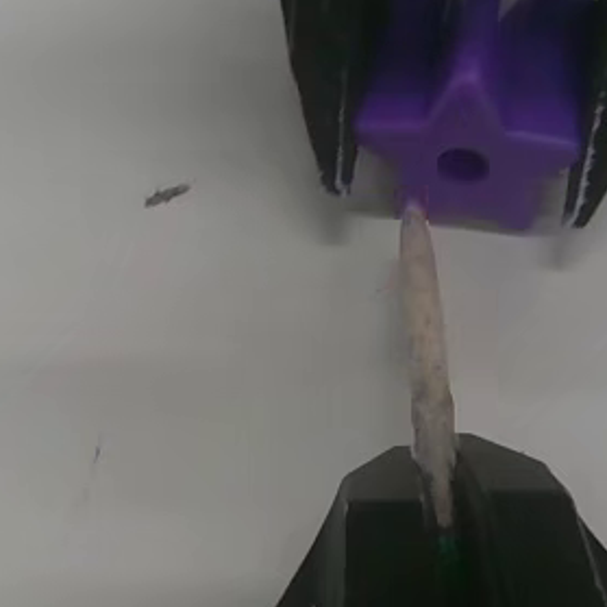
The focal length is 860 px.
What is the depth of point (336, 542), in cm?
7.2
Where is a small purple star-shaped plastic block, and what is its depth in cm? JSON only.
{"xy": [473, 101], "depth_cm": 10.9}
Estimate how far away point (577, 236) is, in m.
0.131
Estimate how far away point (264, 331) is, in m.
0.125
